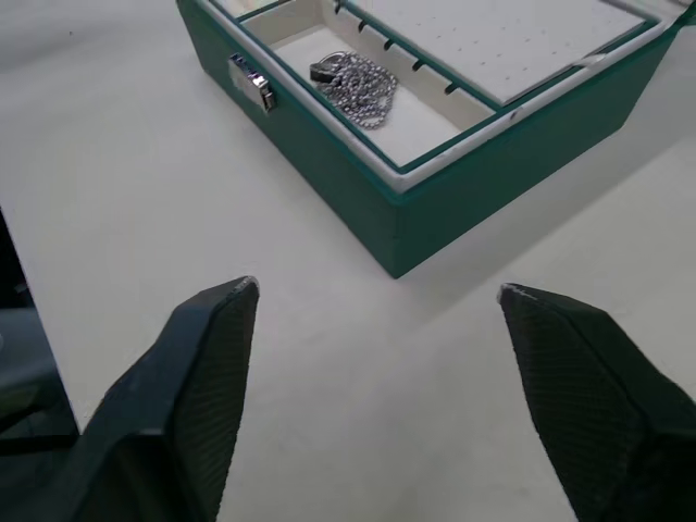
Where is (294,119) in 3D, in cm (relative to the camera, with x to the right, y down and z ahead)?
(-2.6, -6.7, 20.6)

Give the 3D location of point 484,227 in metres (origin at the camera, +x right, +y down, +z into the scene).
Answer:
(0.068, -0.015, 0.213)

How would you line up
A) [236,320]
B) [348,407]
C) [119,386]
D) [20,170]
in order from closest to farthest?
[119,386] < [236,320] < [348,407] < [20,170]

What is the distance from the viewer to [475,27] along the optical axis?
20.1 cm

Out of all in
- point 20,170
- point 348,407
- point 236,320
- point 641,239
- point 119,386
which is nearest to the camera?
point 119,386

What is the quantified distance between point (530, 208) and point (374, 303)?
9.5 centimetres

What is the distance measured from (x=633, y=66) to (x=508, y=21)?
0.197 ft

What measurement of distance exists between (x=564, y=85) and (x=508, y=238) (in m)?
0.072

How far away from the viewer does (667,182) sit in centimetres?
22.0

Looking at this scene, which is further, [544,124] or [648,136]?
[648,136]

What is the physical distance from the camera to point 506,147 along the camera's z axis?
0.172m

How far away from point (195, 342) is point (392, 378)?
123 mm

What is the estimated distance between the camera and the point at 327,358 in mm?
186

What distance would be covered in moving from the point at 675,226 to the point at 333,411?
0.186 m

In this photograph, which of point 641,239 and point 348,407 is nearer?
point 348,407

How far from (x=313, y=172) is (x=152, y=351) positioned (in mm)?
170

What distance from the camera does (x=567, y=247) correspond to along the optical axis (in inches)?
8.07

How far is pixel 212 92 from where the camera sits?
29.0cm

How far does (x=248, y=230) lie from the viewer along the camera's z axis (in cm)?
22.8

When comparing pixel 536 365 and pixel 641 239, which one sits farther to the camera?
pixel 641 239

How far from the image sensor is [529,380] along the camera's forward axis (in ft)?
0.297

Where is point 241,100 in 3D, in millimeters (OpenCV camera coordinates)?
(-66, -98, 264)

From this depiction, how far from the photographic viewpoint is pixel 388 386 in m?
0.174
